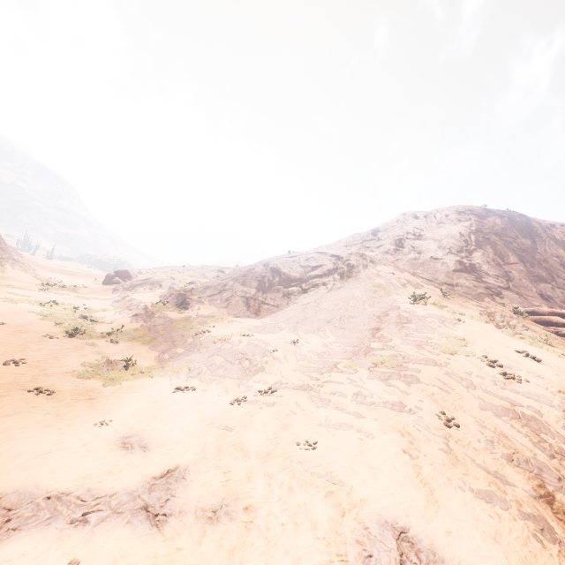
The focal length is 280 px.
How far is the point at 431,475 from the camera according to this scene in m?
5.43

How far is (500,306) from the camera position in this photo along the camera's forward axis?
20.1 meters

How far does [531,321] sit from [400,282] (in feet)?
26.6

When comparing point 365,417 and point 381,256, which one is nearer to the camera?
point 365,417

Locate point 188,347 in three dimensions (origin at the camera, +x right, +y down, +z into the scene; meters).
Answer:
(-5.02, 3.46, 15.08)

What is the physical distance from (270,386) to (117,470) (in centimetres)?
533

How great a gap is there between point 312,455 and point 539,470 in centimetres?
467

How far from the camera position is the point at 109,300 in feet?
93.0

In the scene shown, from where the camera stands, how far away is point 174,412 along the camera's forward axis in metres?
8.36

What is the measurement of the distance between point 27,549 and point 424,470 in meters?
6.47

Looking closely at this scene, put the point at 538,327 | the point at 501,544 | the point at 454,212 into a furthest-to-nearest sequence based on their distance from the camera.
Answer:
the point at 454,212 → the point at 538,327 → the point at 501,544

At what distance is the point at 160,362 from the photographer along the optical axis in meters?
13.7

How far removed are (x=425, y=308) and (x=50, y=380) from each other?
55.9 feet

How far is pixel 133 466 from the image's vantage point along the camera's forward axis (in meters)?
5.73

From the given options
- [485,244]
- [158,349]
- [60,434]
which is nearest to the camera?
[60,434]

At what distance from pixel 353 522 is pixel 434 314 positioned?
12190mm

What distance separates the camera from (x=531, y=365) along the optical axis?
10094mm

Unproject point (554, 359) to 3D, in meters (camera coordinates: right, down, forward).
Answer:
(10.82, 3.07, 11.22)

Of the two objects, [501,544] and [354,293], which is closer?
[501,544]

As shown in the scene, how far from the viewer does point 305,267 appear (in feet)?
80.2

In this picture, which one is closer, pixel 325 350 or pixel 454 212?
pixel 325 350

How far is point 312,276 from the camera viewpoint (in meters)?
23.3

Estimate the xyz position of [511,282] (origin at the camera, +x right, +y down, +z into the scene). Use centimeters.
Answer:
(2040, 4, 2516)
